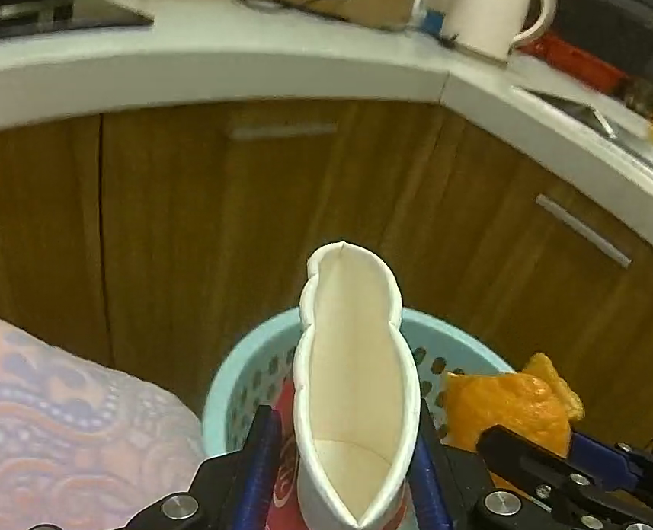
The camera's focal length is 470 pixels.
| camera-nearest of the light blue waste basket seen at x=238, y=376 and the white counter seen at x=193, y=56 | the light blue waste basket |
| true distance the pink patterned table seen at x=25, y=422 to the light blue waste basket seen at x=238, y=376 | 15.5 cm |
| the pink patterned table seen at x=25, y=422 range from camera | 17.8 cm |
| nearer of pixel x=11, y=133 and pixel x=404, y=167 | pixel x=11, y=133 |
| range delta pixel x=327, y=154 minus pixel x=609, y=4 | -29.2 cm |
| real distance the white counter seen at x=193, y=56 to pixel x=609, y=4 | 104.8 cm |
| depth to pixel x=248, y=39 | 42.0 cm |
